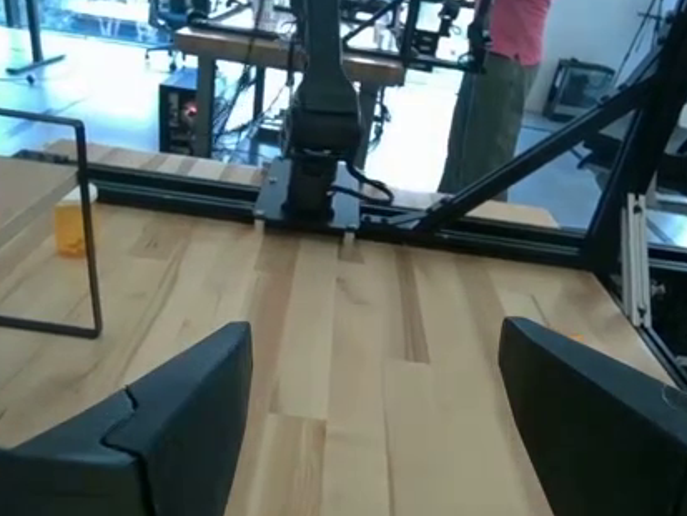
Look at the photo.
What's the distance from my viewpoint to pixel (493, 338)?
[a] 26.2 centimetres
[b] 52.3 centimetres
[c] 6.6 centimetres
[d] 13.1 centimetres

[b]

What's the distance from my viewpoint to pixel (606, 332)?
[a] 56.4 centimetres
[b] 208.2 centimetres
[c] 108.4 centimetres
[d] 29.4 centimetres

[a]

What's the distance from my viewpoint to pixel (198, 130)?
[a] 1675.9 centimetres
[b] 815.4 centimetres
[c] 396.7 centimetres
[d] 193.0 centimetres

[d]

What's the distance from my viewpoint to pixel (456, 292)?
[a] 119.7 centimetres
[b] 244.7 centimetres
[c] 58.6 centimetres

[c]

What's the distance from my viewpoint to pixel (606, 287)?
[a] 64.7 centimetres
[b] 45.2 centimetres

[a]

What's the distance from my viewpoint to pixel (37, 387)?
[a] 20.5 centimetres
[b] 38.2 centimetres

[b]

